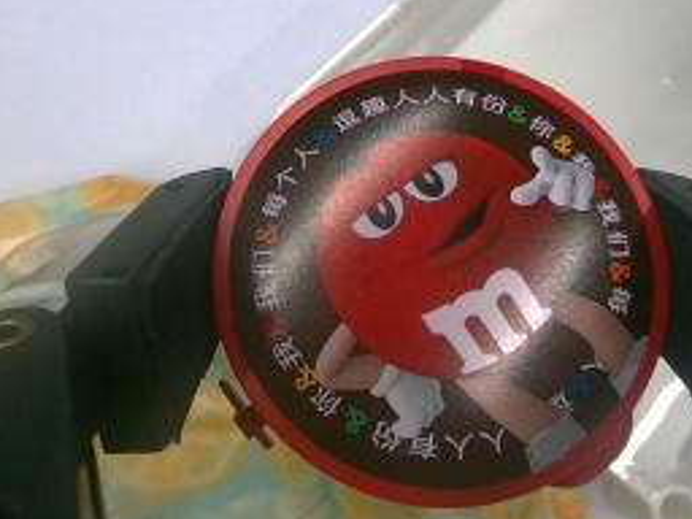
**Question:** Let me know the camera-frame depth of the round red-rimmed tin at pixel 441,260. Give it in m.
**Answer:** Its depth is about 0.087 metres.

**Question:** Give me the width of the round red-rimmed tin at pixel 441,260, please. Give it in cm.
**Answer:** I'd put it at 6.7 centimetres.

